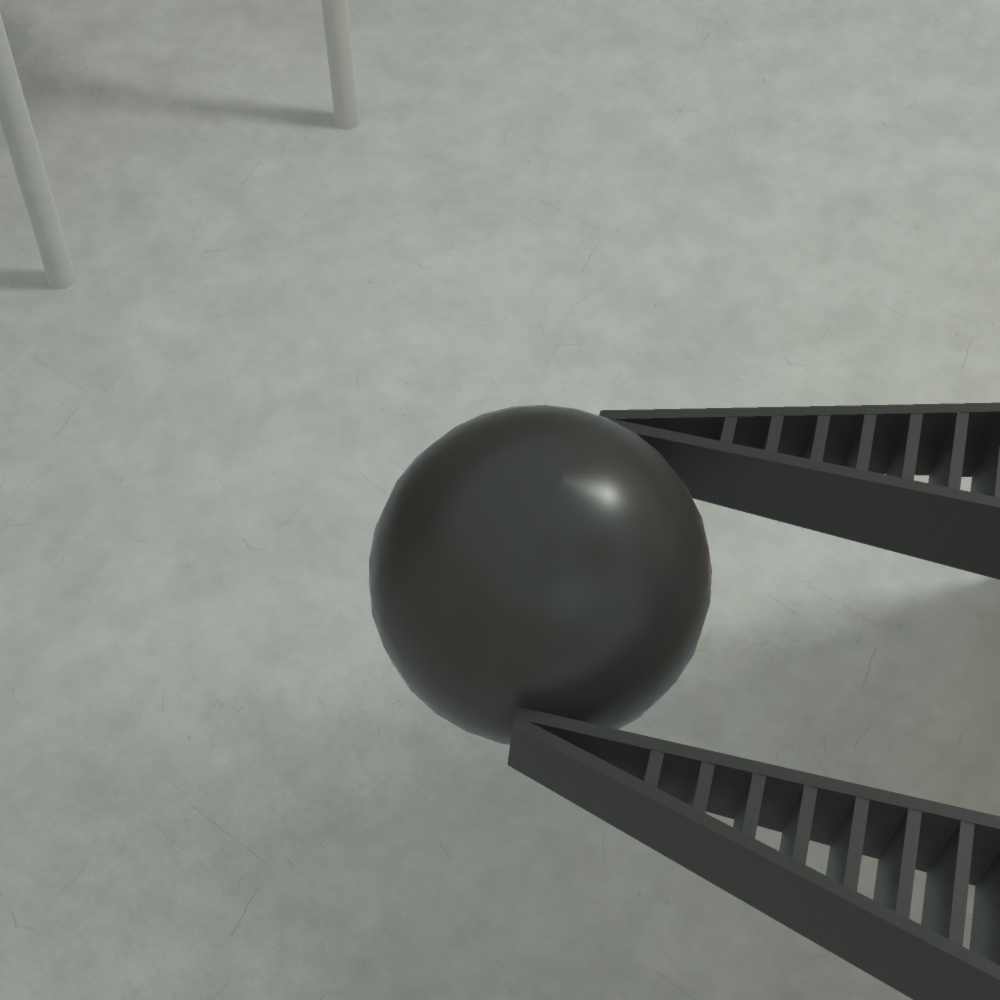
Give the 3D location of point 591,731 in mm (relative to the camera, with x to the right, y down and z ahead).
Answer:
(16, 41, 308)

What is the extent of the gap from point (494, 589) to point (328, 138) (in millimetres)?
1692

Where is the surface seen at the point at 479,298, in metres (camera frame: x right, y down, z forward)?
(-0.021, -0.206, 1.764)

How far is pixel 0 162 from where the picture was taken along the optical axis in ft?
6.287

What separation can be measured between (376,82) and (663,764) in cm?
177.6

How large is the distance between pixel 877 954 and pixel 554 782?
64 mm

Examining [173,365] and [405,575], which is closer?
[405,575]

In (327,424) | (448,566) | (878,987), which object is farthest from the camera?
(327,424)

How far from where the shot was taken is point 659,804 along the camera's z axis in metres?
0.301

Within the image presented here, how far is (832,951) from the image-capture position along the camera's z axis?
12.07 inches

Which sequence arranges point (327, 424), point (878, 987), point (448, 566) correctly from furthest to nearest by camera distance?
point (327, 424)
point (878, 987)
point (448, 566)

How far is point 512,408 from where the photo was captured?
0.332 m

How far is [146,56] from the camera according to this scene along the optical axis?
203.5 centimetres

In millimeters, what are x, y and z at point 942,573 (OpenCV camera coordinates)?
(393, 65, 1530)

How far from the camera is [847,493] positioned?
34.6cm

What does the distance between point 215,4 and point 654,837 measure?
1.944 meters

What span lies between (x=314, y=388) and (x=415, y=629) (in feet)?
4.562

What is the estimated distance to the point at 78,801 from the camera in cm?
140.0

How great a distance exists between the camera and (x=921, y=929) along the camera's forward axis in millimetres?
287

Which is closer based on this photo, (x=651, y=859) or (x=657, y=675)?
(x=657, y=675)

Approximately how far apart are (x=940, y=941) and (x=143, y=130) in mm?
1797

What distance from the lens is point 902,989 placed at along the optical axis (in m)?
0.303

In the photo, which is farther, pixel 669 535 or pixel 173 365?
pixel 173 365
